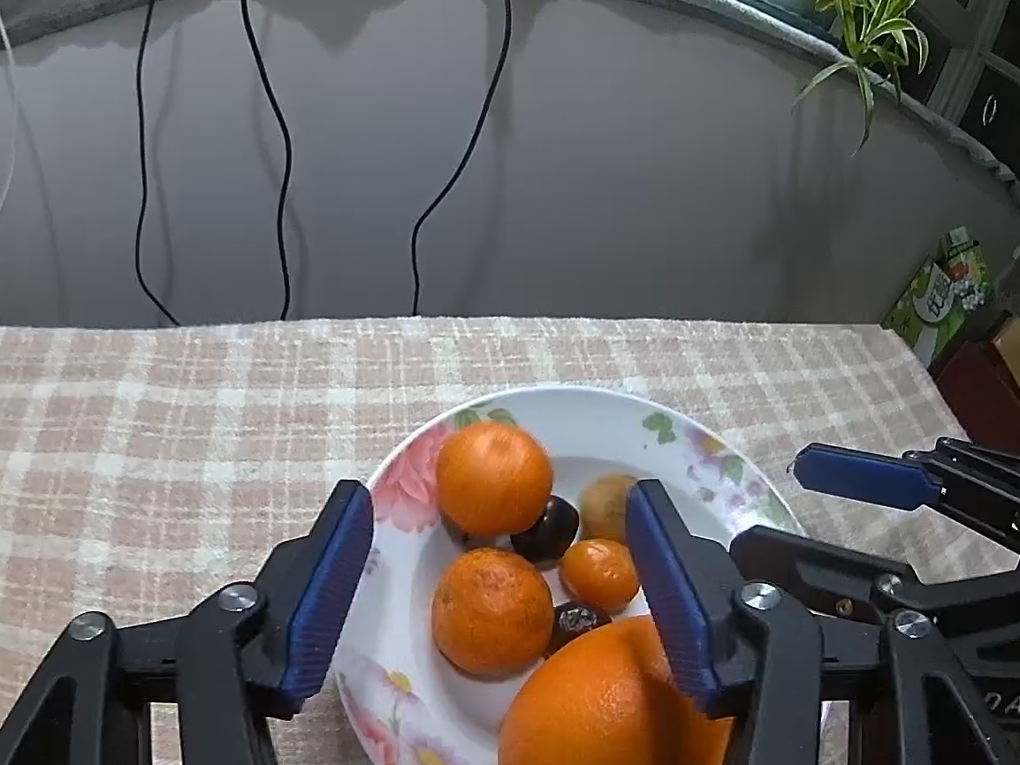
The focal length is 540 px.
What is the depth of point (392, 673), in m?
0.130
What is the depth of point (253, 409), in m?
0.211
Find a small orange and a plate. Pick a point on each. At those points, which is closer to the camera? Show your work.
Small orange: pixel (492, 471), depth: about 15.8 cm
Plate: pixel (423, 722), depth: about 12.3 cm
Comparison: 12.3 < 15.8
Closer to the camera: plate
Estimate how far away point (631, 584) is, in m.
0.169
